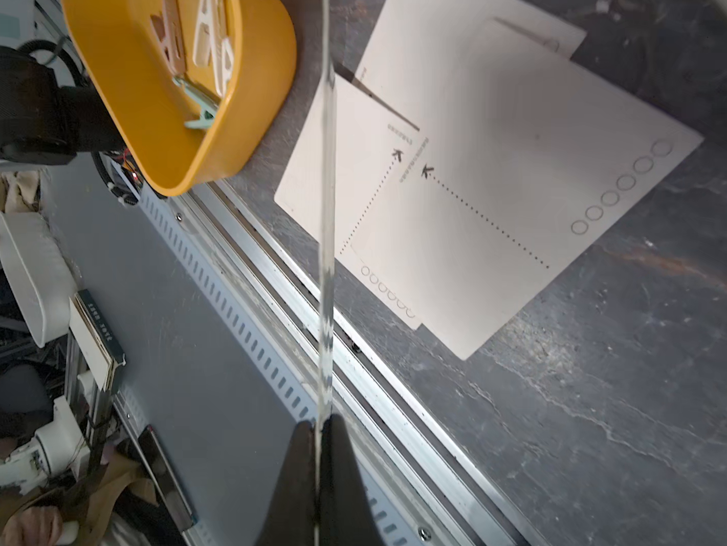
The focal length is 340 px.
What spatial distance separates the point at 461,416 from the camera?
0.243 meters

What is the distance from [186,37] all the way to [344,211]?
217 millimetres

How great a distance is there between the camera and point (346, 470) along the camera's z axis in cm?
7.6

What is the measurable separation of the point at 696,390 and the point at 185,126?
0.376 m

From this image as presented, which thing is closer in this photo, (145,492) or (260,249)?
(260,249)

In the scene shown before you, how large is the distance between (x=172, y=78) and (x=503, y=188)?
29.6 cm

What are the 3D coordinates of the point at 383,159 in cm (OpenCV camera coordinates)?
(1.2, -6.9, 22.3)

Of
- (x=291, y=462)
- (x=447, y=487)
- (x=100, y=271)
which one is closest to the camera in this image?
(x=291, y=462)

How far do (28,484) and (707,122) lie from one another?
1.140m

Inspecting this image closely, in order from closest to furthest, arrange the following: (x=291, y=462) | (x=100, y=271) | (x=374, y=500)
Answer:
1. (x=291, y=462)
2. (x=374, y=500)
3. (x=100, y=271)

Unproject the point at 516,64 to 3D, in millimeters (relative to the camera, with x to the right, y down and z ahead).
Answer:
(73, -95, 175)

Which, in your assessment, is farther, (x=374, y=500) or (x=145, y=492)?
(x=145, y=492)

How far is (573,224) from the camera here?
183mm

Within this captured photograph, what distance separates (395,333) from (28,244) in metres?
0.712

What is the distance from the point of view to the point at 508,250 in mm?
200

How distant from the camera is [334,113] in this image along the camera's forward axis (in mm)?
230

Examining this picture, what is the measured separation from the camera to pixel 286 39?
0.213 meters

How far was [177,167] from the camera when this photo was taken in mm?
272

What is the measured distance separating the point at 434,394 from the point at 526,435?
5.5cm

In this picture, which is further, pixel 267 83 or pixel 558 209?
pixel 267 83

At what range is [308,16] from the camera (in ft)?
0.731

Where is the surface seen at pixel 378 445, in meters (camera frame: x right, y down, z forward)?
(0.009, 0.129, 0.290)

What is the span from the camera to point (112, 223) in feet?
1.483
